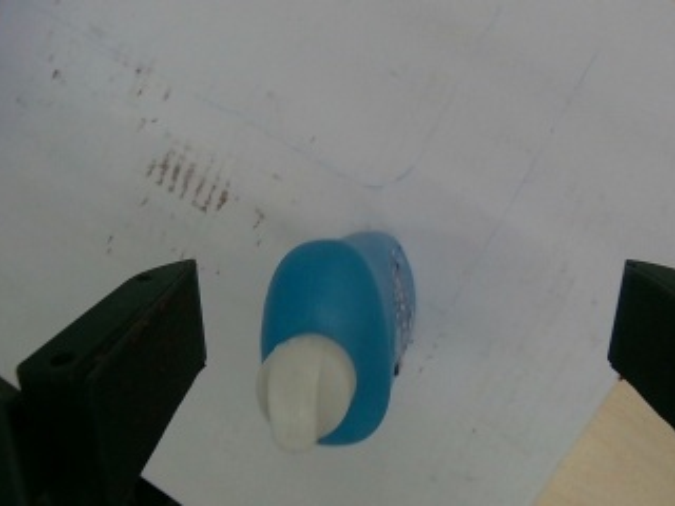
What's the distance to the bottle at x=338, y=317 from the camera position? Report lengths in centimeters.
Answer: 16.9 cm
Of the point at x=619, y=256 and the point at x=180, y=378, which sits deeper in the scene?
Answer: The point at x=619, y=256
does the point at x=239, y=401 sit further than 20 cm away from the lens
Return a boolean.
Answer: True
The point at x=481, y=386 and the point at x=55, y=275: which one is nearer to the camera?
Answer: The point at x=481, y=386
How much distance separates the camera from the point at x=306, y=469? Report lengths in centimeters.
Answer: 35.7 cm
